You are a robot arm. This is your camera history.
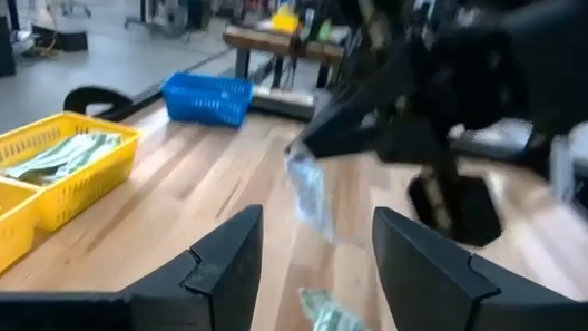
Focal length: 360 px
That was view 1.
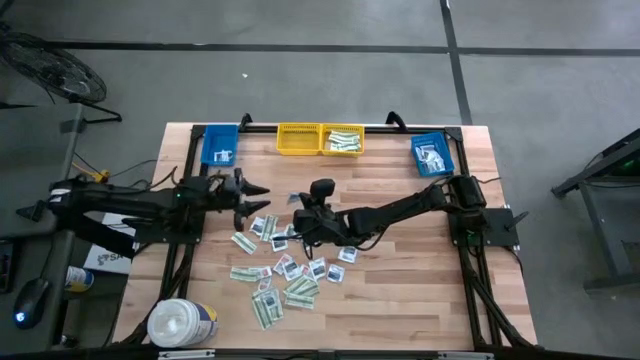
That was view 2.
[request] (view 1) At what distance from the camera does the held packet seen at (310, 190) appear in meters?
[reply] About 0.19 metres
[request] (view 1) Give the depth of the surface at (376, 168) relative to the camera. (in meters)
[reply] About 0.59 metres
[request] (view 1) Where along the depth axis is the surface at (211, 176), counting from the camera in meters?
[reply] About 0.48 metres
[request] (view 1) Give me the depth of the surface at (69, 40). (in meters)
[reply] About 3.95 metres
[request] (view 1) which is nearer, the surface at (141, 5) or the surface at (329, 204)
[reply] The surface at (329, 204)
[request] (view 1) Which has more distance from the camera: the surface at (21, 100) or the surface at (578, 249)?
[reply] The surface at (21, 100)
